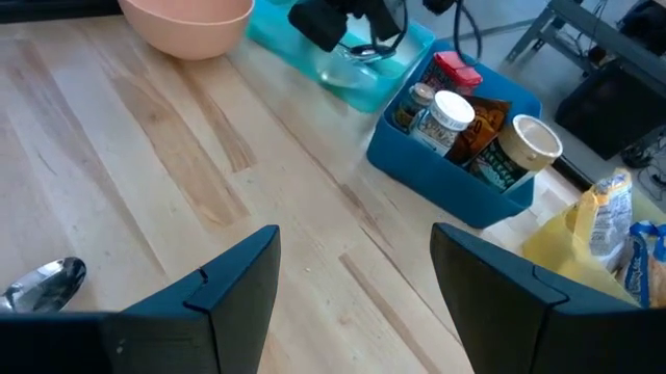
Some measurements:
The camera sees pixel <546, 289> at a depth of 6.4 centimeters.
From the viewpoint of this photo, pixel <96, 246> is 26.3 centimeters away.
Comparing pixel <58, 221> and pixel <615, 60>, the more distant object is pixel <615, 60>.
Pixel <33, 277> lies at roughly 22.5 centimeters from the camera.
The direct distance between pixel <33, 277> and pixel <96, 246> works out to 4.3 centimeters.
